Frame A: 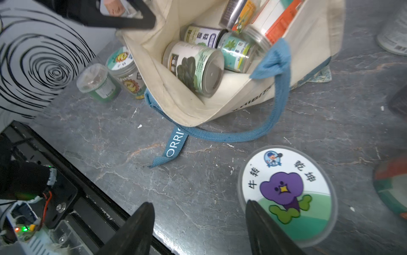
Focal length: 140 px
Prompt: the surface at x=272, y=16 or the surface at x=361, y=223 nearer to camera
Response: The surface at x=361, y=223

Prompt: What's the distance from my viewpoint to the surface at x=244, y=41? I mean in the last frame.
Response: Around 282 mm

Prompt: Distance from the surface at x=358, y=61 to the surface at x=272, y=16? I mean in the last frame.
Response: Around 190 mm

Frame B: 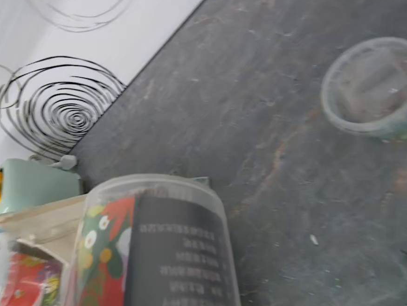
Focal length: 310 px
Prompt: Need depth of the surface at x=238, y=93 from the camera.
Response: Around 427 mm

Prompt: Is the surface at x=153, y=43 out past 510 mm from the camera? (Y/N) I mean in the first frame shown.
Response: N

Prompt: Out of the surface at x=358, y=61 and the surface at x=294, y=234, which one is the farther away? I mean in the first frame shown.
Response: The surface at x=358, y=61

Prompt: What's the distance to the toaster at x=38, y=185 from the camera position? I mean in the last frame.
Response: Around 525 mm

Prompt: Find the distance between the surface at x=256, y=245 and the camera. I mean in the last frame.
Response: Around 353 mm

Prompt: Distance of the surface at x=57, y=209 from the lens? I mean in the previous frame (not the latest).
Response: Around 260 mm

